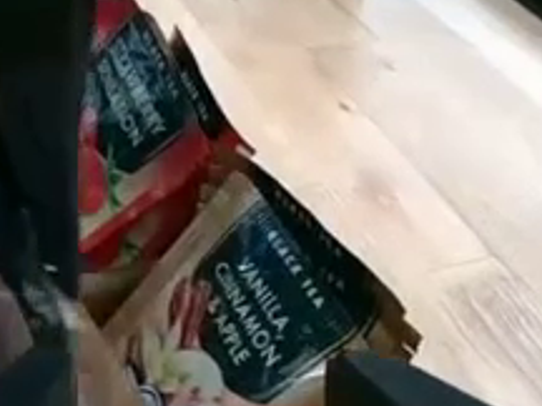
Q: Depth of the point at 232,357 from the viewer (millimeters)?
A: About 182 millimeters.
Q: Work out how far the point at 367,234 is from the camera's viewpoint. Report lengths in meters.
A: About 0.332 meters.
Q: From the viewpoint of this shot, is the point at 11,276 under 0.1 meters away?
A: No.
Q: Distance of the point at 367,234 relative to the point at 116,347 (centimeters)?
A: About 15.6 centimeters.
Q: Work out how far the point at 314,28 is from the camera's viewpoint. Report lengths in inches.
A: About 17.9 inches.
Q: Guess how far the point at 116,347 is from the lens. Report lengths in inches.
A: About 7.8 inches.
